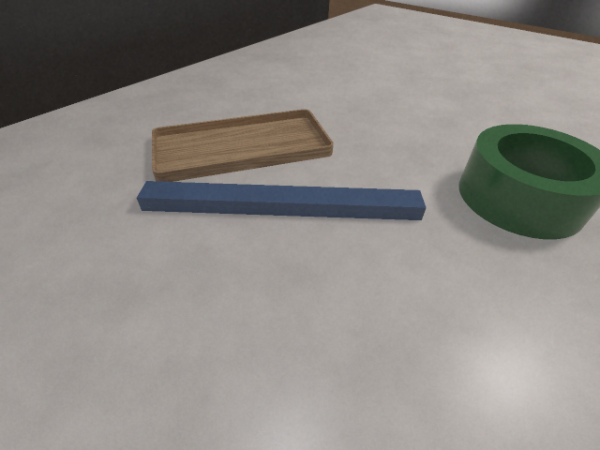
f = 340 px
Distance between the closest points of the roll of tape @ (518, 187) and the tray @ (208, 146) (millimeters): 134
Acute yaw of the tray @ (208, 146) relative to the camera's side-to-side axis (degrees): 17
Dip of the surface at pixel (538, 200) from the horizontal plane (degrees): 90
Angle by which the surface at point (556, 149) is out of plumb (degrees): 0
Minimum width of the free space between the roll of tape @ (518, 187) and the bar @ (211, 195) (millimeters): 47
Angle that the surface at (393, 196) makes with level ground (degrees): 0
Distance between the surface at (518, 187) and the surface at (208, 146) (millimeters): 303
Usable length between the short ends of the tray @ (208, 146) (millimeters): 184
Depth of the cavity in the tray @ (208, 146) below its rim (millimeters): 10
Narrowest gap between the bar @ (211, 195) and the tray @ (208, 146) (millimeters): 17
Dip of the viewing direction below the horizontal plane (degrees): 44
